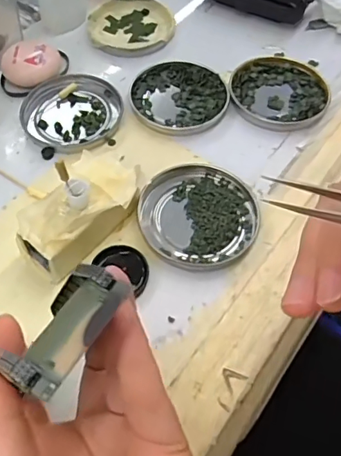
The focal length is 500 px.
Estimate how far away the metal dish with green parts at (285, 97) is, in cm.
40.6
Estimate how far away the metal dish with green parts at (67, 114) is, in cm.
39.8
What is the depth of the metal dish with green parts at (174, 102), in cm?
40.5
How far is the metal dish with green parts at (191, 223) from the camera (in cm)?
33.1
